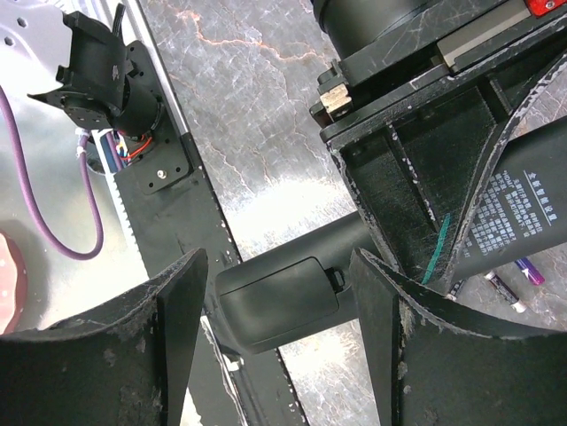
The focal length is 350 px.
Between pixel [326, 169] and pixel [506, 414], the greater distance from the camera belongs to pixel [326, 169].
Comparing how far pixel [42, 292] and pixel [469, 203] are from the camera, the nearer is pixel [469, 203].
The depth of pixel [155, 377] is 0.088 m.
